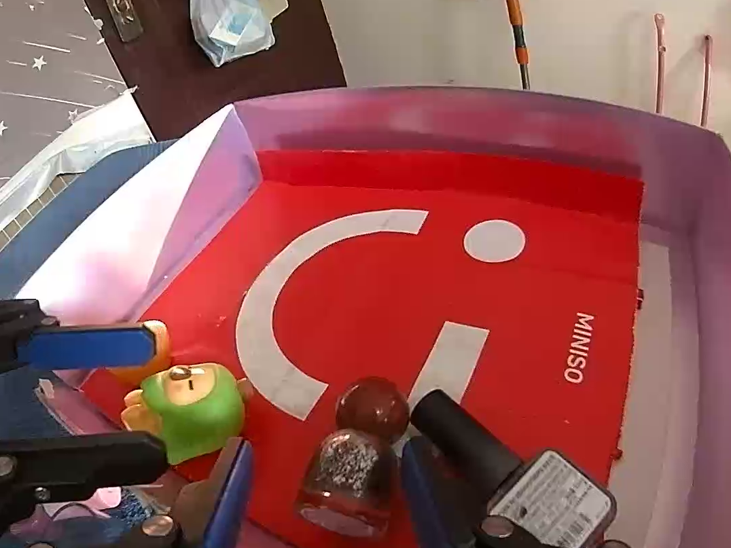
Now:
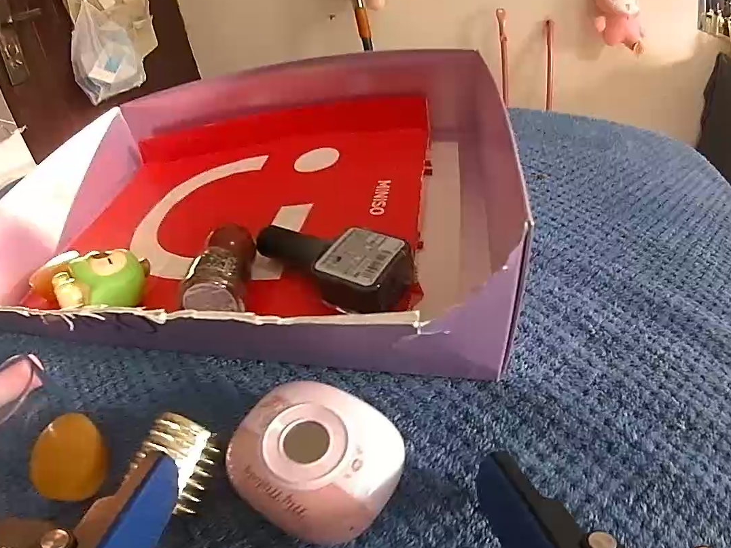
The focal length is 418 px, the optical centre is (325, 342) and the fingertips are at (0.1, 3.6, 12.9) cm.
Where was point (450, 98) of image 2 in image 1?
[661, 177]
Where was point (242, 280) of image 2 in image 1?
[383, 484]
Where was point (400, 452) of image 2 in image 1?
out of view
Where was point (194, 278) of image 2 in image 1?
[317, 487]
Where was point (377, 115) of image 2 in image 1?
[573, 187]
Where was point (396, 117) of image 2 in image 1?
[599, 197]
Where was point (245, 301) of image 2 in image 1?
[386, 527]
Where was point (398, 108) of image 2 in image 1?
[601, 184]
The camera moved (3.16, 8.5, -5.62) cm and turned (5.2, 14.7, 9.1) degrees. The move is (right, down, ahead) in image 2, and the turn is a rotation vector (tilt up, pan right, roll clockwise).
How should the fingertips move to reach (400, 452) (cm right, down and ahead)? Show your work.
Same point in image 1: out of view, so can't triangulate
Depth by eye ≈ 11.5 cm
Right of the camera = (x − centre x) × depth ÷ focal length = (400 − 325) × 11.5 ÷ 418 = 2.1 cm
Down from the camera = (y − centre y) × depth ÷ focal length = (452 − 342) × 11.5 ÷ 418 = 3.0 cm
From the fingertips = (right, down, depth) − fingertips = (2.1, 3.0, 11.5) − (0.1, 3.6, 12.9) = (2.0, -0.6, -1.4) cm
If I closed now, would that point be between the fingertips? maybe
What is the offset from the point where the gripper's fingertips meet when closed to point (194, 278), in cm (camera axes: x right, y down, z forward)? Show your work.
Same point in image 1: (317, 487)
Lens distortion: small
With the camera's turn undone = (317, 487) rotated by (-5.2, -14.7, -9.1) degrees = (233, 545)
Shift in y = 545 − 278 = 267 px
Pixels from centre = 545 − 342 = 203 px
Depth = (focal length × move down − pixels from centre × move ahead) ÷ shift = (418 × 8.5 − 203 × (-5.62)) ÷ 267 = (3553 − (-1140.86)) ÷ 267 = 4693.86 ÷ 267 = 17.6 cm
Right of the camera ≈ -5.8 cm
Down from the camera ≈ -2.8 cm
From the fingertips = (right, down, depth) − fingertips = (-5.8, -2.8, 17.6) − (0.1, 3.6, 12.9) = (-5.9, -6.4, 4.7) cm
If I closed now, would that point be between the fingertips? no
